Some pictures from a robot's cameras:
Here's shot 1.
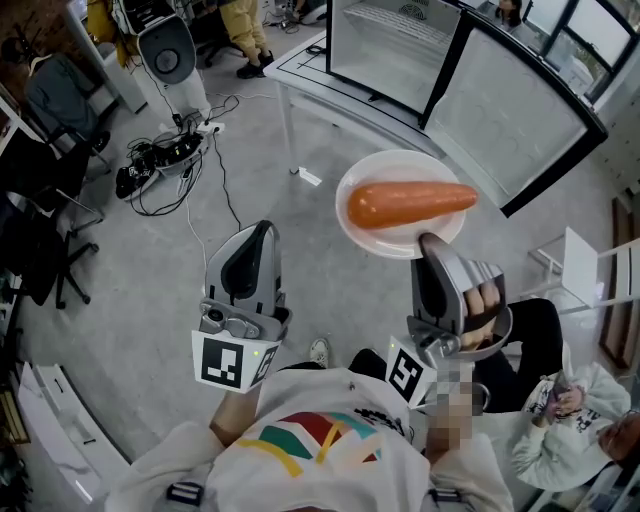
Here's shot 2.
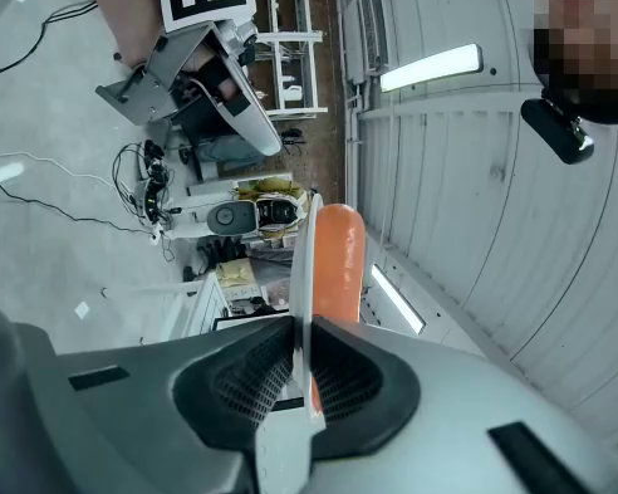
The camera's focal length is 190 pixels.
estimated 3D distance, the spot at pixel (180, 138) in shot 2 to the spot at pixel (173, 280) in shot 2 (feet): 5.6
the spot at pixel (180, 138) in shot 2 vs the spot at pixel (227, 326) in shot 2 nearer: spot at pixel (227, 326) in shot 2
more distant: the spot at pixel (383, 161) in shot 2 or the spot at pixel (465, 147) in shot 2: spot at pixel (383, 161) in shot 2
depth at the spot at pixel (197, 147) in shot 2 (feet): 6.7
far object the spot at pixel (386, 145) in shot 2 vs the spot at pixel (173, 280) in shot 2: spot at pixel (386, 145) in shot 2
